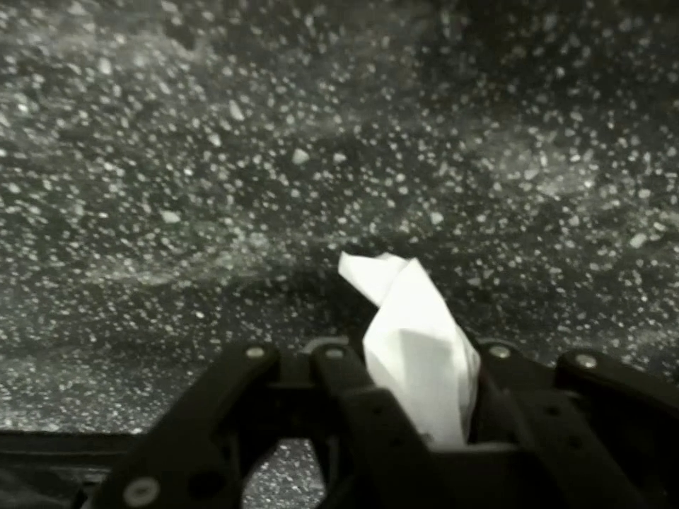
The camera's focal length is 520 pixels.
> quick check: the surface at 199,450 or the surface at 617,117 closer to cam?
The surface at 199,450 is closest.
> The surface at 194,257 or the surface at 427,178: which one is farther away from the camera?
I think the surface at 194,257.
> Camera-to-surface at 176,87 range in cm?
13.6 cm, roughly.
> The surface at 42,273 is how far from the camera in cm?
17.8 cm from the camera.
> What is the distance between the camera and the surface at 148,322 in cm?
The surface at 148,322 sits about 18.7 cm away.
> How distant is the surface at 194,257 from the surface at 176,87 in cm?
Best guess: 5.6 cm.
